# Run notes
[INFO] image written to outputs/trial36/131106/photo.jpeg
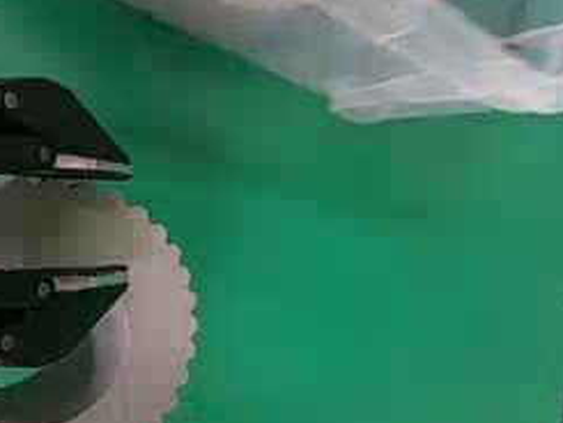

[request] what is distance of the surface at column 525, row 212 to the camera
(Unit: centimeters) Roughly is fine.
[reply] 40 cm
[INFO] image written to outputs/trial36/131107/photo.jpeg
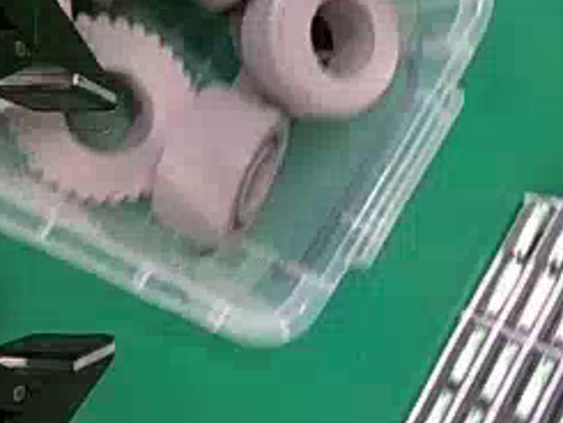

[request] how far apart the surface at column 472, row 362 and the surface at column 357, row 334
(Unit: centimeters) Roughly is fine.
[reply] 14 cm
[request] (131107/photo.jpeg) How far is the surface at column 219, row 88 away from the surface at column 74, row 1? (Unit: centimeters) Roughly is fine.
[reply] 9 cm
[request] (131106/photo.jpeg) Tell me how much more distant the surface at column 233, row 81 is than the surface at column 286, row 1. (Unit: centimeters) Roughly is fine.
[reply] 9 cm
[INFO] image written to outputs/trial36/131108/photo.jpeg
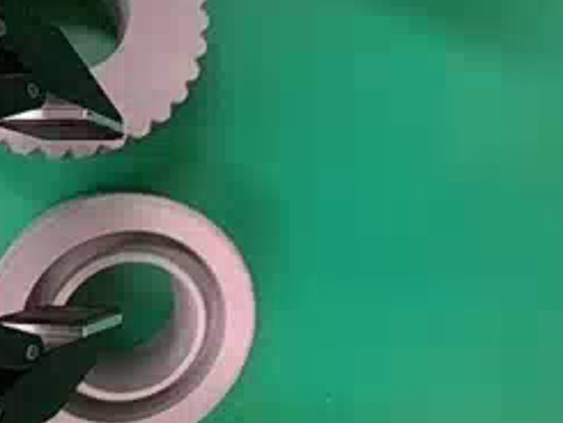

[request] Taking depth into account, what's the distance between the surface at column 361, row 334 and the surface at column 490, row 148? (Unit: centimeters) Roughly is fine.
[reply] 15 cm
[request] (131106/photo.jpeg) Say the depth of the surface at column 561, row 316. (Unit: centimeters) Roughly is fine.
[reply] 43 cm
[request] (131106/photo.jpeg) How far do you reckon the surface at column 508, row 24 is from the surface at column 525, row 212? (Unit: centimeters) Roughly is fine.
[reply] 20 cm
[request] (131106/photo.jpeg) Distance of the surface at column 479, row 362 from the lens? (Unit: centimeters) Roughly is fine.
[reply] 38 cm
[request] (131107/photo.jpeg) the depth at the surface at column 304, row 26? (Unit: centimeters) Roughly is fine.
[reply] 29 cm
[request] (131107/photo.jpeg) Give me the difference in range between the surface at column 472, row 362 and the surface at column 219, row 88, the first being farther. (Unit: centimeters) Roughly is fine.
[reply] 21 cm
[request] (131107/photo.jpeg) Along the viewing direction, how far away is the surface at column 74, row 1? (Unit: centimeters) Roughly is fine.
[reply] 29 cm
